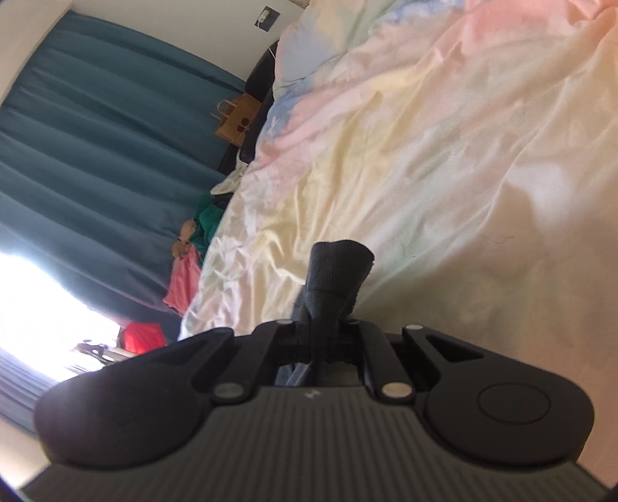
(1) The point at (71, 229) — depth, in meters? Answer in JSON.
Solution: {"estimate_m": 1.314}
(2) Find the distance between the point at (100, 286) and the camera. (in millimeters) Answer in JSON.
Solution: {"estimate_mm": 1424}
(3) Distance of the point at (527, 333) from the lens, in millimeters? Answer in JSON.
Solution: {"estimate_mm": 126}
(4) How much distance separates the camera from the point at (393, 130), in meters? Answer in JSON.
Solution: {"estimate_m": 0.305}
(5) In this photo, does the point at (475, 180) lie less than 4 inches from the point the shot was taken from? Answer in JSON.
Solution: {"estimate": false}
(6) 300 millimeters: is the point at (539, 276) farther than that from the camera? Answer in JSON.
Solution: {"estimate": false}
